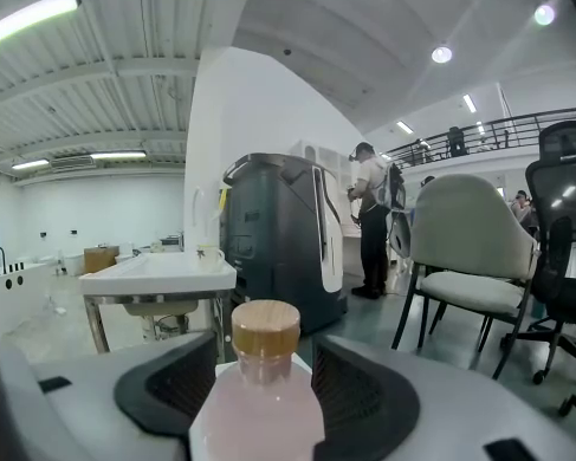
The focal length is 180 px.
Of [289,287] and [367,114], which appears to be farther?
[367,114]

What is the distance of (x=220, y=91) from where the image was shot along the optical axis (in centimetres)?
122.7

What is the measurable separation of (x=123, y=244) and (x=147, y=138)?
2.73 metres

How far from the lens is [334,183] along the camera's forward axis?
1186mm

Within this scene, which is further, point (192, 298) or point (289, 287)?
point (289, 287)

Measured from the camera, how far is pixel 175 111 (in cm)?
230.9

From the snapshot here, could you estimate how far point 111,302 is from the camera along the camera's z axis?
338 mm

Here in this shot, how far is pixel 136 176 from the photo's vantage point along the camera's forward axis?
11.690 ft

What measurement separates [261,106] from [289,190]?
209.3 centimetres

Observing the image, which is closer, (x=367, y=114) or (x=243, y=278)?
(x=243, y=278)

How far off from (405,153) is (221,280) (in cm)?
689.1

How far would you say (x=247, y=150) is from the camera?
2155 millimetres

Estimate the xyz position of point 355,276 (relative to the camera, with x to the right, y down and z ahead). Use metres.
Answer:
(1.025, 0.667, 2.566)

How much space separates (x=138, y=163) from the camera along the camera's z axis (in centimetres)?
345.5

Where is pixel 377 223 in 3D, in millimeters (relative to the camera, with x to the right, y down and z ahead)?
(851, -72, 1625)

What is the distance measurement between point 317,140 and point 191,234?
2.46 meters

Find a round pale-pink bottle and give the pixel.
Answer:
(261, 426)

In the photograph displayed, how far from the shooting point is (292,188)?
36.79 inches
